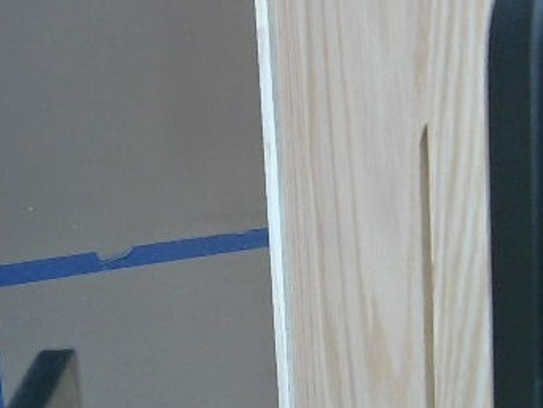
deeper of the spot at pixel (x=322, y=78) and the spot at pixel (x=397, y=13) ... The spot at pixel (x=322, y=78).
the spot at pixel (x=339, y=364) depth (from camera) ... 303 mm.
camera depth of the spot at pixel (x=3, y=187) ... 321 mm.
